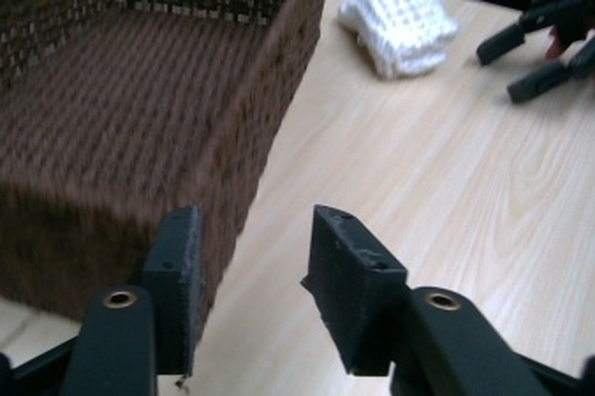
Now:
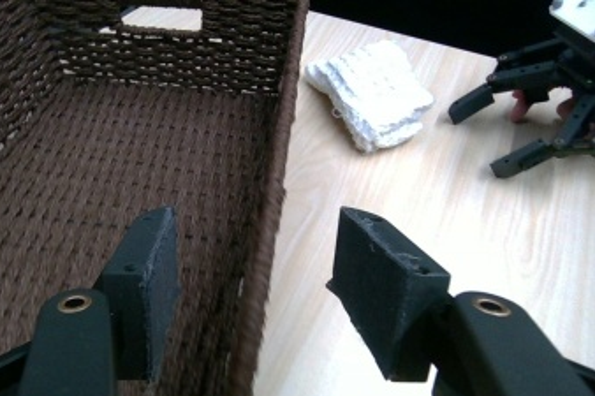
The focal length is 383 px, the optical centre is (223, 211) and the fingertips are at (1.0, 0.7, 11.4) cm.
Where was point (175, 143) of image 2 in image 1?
[207, 55]
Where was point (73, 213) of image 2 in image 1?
[108, 99]
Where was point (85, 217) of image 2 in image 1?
[119, 102]
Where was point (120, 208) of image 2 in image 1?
[150, 99]
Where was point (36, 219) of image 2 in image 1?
[76, 100]
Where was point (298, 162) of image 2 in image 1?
[319, 80]
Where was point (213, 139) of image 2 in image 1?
[243, 55]
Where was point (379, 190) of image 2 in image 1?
[394, 109]
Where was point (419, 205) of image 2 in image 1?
[433, 122]
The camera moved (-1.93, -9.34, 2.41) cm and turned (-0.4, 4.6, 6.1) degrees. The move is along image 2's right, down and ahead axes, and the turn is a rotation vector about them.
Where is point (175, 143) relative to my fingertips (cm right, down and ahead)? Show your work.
Match in image 1: (207, 55)
Lens distortion: small
With the camera's turn undone = (207, 55) rotated by (0.4, -4.6, -6.1) degrees = (159, 55)
Parallax in y = 55 - 143 = -88 px
Pixels from centre = 55 - 211 = -156 px
Depth = (focal length * move down - pixels from centre * move ahead) / parallax = (383 * (-9.34) - (-156) * 2.41) / (-88) = (-3577.22 - (-375.96)) / (-88) = -3201.26 / (-88) = 36.4 cm
Right of the camera = (x - centre x) * depth / focal length = (175 - 223) * 36.4 / 383 = -4.6 cm
Down from the camera = (y - centre y) * depth / focal length = (143 - 211) * 36.4 / 383 = -6.5 cm
Offset = (right, down, depth) - fingertips = (-4.6, -6.5, 36.4) - (1.0, 0.7, 11.4) = (-5.6, -7.2, 25.0) cm
Between the fingers? no
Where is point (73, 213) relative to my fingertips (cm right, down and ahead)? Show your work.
Match in image 1: (108, 99)
Lens distortion: small
With the camera's turn undone = (108, 99) rotated by (0.4, -4.6, -6.1) degrees = (61, 108)
Parallax in y = 108 - 213 = -105 px
Pixels from centre = 108 - 211 = -103 px
Depth = (focal length * move down - pixels from centre * move ahead) / parallax = (383 * (-9.34) - (-103) * 2.41) / (-105) = (-3577.22 - (-248.23)) / (-105) = -3328.99 / (-105) = 31.7 cm
Right of the camera = (x - centre x) * depth / focal length = (73 - 223) * 31.7 / 383 = -12.4 cm
Down from the camera = (y - centre y) * depth / focal length = (213 - 211) * 31.7 / 383 = 0.2 cm
Offset = (right, down, depth) - fingertips = (-12.4, 0.2, 31.7) - (1.0, 0.7, 11.4) = (-13.4, -0.5, 20.3) cm
Between the fingers? no
